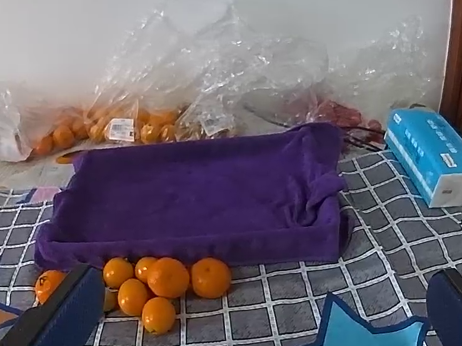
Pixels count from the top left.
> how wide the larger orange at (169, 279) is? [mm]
42 millimeters
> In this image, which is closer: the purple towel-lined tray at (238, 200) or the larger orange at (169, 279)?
the larger orange
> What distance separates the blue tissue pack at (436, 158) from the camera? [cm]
44.4 centimeters
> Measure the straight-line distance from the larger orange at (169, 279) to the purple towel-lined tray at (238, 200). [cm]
16.3 centimeters
